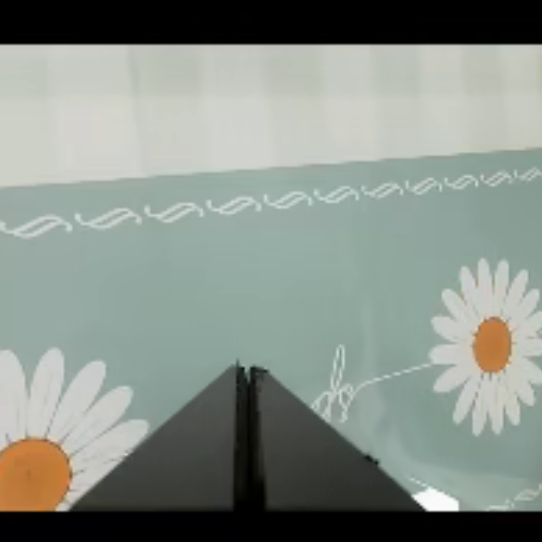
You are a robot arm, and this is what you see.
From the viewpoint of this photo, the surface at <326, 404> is 38.7 centimetres away.
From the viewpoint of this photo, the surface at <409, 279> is 42.3 centimetres away.
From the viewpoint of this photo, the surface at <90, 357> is 31.5 centimetres away.
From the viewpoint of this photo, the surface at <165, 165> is 33.7 centimetres away.
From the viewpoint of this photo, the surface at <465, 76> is 45.0 centimetres away.
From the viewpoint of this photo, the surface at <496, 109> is 46.6 centimetres away.
